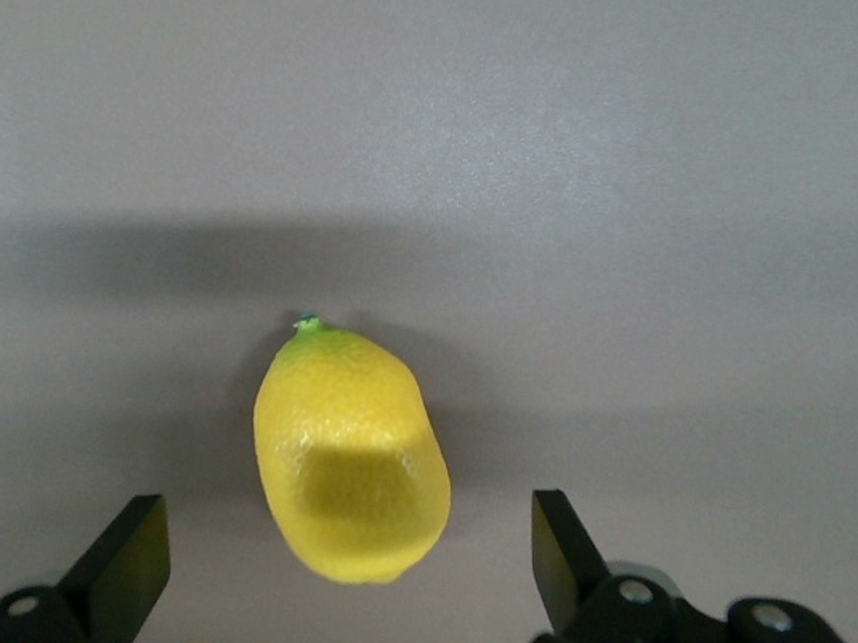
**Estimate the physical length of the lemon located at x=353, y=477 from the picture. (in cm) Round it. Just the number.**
9

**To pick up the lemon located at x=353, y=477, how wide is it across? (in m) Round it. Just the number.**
0.06

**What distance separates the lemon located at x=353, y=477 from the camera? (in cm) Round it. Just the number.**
18

